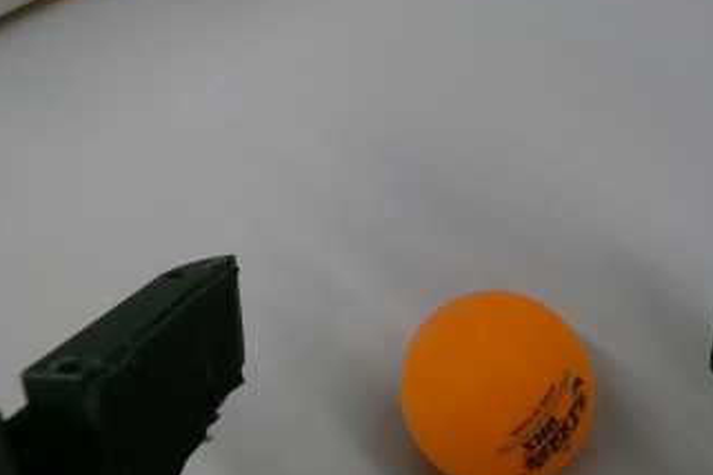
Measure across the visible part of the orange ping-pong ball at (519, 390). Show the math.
Real size ≈ 3.8 cm
Endpoints: (400, 390), (594, 390)
Apparent size = 594 - 400 = 194 px
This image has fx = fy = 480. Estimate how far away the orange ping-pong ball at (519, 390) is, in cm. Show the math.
Distance from the camera = focal length * real size / apparent size = 480 * 3.8 / 194 = 9.4 cm
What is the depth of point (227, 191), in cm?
15.9
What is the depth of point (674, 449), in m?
0.110
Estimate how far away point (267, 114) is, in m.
0.178
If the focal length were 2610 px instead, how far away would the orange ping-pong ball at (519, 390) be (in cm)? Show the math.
Distance from the camera = focal length * real size / apparent size = 2610 * 3.8 / 194 = 51.1 cm
